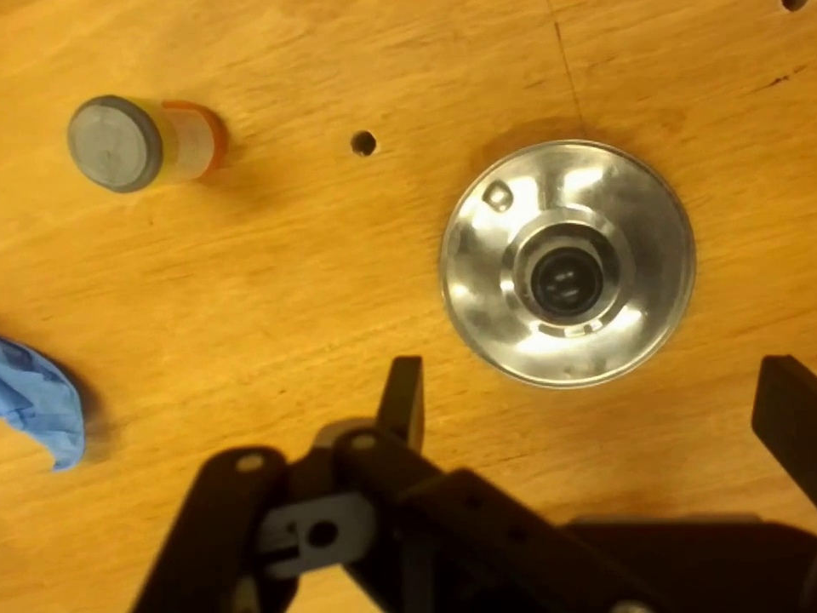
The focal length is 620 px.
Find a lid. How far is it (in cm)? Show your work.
Pixel: (566, 352)
Edges: (457, 203), (678, 326)
Apparent size = √((678 - 457)² + (326 - 203)²) = 253 px
Actual size ≈ 9.5 cm
Depth = focal length × actual size / apparent size = 620 × 9.5 / 253 = 23.3 cm
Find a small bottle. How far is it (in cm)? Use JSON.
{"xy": [112, 143], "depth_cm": 18.8}
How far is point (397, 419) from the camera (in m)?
0.124
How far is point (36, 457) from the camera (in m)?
0.282
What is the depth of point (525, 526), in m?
0.085
